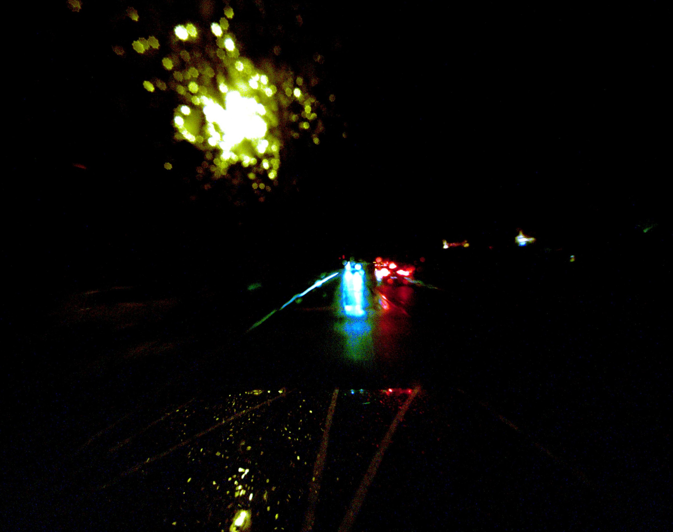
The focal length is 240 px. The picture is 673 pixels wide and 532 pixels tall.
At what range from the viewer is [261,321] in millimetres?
6829

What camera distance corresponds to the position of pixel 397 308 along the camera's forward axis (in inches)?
336

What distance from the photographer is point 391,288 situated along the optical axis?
47.7ft

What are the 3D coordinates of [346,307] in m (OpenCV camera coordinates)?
(0.34, 1.53, 9.25)

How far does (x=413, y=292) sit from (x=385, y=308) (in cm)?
468

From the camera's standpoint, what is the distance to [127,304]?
6073 mm

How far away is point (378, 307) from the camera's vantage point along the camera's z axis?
875cm

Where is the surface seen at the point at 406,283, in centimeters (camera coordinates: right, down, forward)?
(475, 105, 1642)

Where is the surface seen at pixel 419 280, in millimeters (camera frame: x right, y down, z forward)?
(6436, 966, 18551)

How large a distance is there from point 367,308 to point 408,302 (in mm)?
2028

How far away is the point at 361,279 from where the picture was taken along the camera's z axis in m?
22.7

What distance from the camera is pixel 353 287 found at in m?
15.5

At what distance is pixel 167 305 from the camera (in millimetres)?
7136

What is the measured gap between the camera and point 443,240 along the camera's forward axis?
44.3 metres
